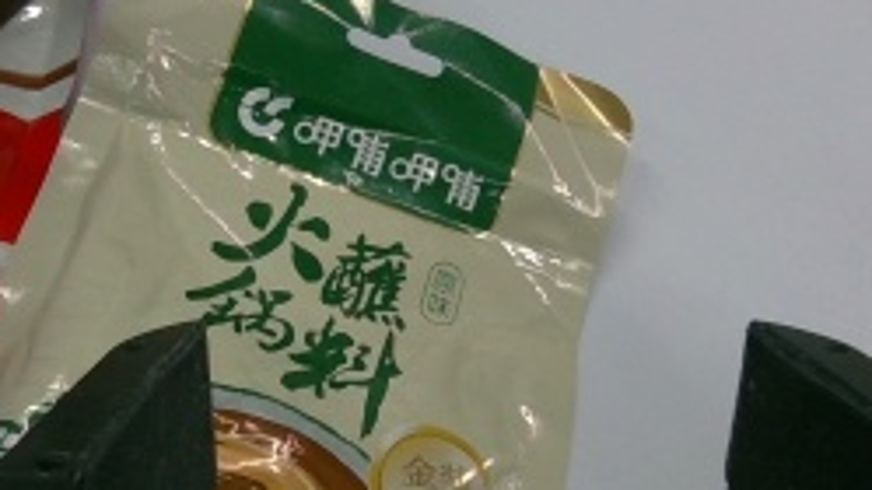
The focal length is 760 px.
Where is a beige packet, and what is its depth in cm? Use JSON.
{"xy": [330, 187], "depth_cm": 18.3}
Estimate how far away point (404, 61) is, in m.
0.186
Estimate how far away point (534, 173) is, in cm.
18.9
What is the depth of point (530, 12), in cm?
26.2
